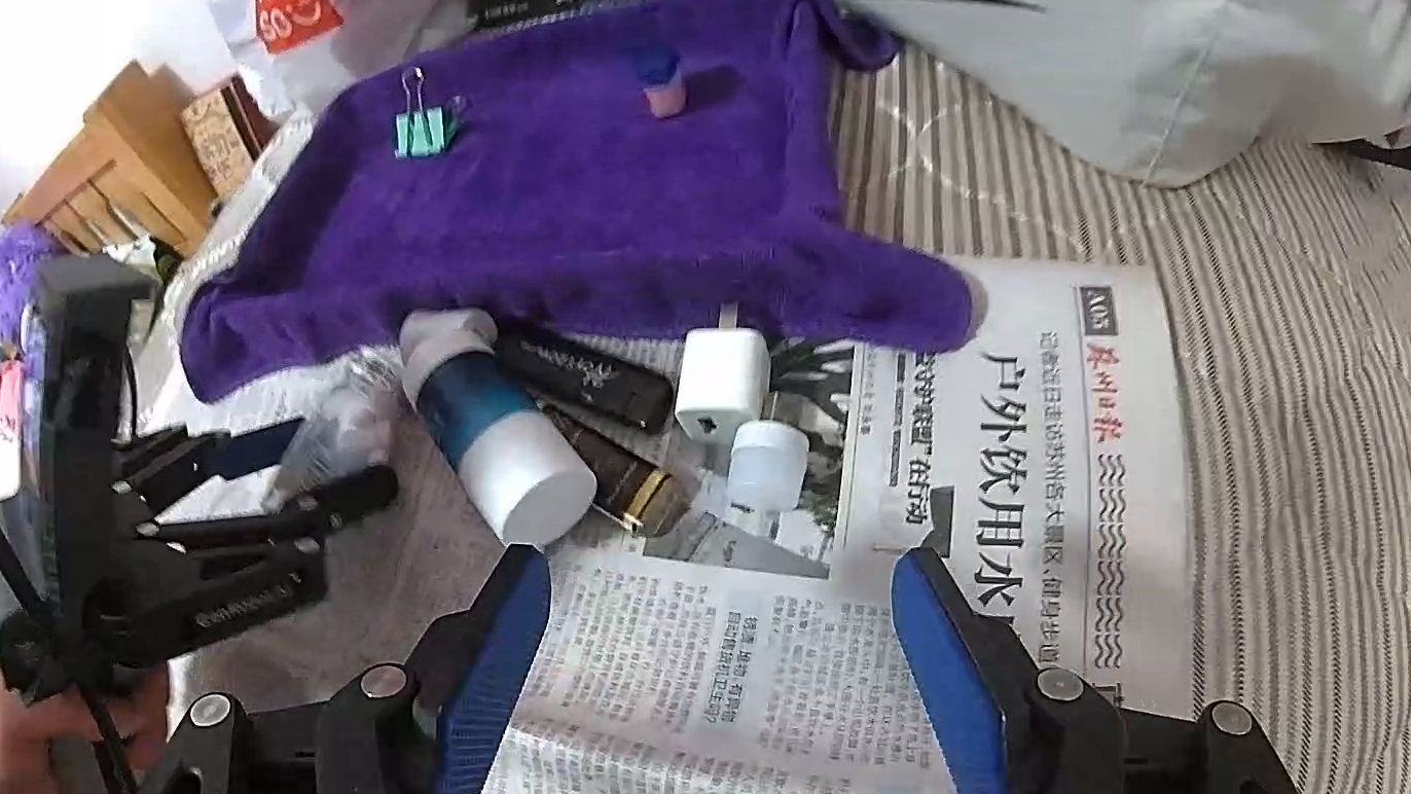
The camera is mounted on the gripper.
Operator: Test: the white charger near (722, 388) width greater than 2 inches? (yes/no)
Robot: no
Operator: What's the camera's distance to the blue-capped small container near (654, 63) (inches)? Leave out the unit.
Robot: 10.7
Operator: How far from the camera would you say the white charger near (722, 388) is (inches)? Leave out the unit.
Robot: 7.6
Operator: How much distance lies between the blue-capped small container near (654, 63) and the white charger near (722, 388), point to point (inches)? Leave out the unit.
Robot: 7.0
